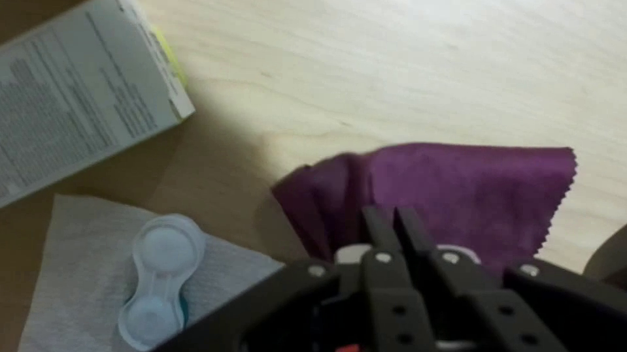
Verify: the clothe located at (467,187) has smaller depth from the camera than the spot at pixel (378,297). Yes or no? No
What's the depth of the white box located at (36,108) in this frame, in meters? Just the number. 0.175
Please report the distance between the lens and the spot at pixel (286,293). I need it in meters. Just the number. 0.110
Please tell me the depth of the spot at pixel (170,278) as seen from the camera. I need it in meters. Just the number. 0.215
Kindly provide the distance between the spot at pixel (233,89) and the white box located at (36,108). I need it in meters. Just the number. 0.076
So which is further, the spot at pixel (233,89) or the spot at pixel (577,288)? spot at pixel (233,89)
